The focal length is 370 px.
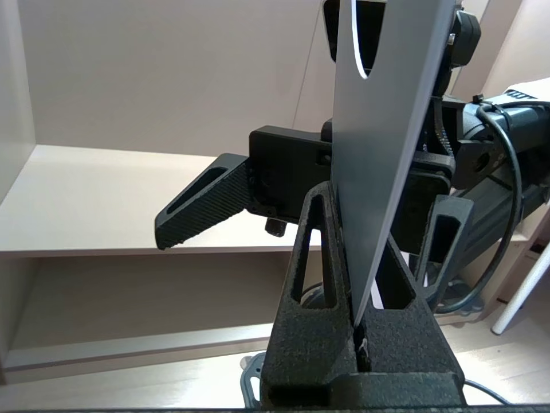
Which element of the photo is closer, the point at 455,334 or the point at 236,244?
the point at 236,244

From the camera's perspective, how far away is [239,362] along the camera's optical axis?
1001 millimetres

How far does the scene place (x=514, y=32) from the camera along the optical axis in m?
1.145

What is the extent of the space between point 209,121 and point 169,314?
54.5 cm

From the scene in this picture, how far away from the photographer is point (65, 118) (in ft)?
3.133

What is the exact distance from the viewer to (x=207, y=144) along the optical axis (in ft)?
3.596

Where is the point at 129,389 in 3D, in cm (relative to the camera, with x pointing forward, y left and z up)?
(87.2, 33.2, -42.0)

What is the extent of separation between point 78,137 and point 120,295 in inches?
17.13

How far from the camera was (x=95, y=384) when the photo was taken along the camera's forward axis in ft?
2.837

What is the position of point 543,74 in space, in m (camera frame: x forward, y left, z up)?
(1.051, -0.802, 0.395)

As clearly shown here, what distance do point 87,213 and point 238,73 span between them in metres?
0.513

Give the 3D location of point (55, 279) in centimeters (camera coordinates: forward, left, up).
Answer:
(104.6, 59.1, -19.8)

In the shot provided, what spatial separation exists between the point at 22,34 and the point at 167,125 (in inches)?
13.84

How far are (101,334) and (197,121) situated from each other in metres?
0.601

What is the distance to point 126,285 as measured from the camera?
109.2cm

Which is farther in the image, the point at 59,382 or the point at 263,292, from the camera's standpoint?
the point at 263,292

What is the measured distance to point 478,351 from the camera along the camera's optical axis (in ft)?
3.767

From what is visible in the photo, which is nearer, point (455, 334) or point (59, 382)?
point (59, 382)

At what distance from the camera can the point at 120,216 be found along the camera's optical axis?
81.8 cm

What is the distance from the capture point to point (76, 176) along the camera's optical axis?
2.932ft

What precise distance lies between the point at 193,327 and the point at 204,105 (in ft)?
1.982
